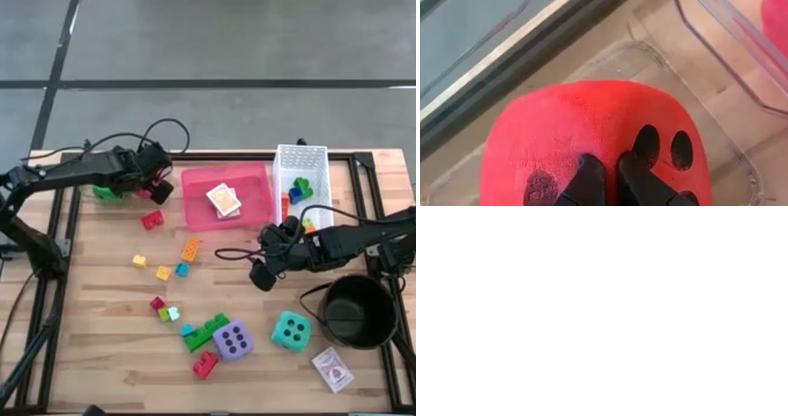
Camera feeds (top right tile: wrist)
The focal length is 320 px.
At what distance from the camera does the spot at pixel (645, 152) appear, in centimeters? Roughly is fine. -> Roughly 11 centimeters
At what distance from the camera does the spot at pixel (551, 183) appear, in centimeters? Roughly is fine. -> Roughly 11 centimeters
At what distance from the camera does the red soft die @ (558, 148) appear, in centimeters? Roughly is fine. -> Roughly 11 centimeters
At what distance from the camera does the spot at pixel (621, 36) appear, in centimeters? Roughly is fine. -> Roughly 23 centimeters
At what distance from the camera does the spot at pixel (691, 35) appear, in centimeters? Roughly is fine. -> Roughly 22 centimeters
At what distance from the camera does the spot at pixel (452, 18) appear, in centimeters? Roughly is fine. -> Roughly 136 centimeters
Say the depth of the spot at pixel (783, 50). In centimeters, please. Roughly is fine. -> Roughly 20 centimeters
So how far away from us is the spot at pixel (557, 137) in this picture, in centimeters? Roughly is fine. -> Roughly 11 centimeters
